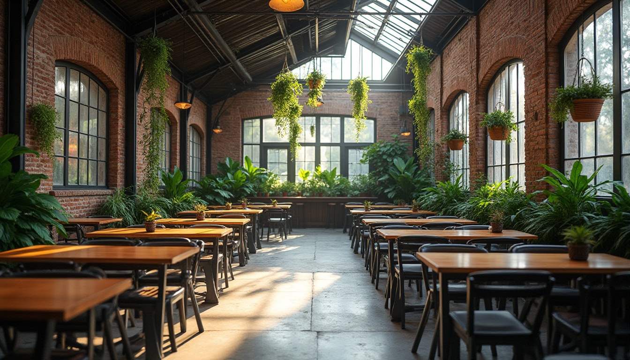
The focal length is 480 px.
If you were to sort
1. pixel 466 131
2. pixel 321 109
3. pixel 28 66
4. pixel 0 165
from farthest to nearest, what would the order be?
1. pixel 321 109
2. pixel 466 131
3. pixel 28 66
4. pixel 0 165

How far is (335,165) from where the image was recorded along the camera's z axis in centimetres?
1541

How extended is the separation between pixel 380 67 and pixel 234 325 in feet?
40.6

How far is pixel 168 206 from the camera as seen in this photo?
9.02 metres

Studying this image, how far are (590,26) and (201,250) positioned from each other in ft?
17.3

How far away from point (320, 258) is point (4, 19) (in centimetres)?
558

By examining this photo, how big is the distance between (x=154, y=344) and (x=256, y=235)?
6032mm

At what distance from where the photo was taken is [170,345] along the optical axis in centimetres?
368

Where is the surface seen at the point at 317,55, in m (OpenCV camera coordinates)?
(0.08, -3.90, 14.95)

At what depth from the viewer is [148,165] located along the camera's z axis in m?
8.42

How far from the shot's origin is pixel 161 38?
8.15m

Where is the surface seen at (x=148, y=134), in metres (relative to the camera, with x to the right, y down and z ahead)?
(-2.99, -0.82, 8.61)

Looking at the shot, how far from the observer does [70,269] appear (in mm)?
3031

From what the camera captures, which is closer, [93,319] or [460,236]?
[93,319]

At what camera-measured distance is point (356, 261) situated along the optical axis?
7.99 meters

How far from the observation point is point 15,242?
14.4 ft

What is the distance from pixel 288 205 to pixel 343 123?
4919 mm

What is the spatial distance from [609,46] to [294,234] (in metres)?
8.47

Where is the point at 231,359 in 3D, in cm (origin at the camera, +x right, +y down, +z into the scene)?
(-60, 129, 345)

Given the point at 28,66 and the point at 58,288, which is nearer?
the point at 58,288

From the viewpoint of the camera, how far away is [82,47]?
23.2 ft

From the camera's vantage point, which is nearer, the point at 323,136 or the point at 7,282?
the point at 7,282

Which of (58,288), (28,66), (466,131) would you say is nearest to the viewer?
(58,288)
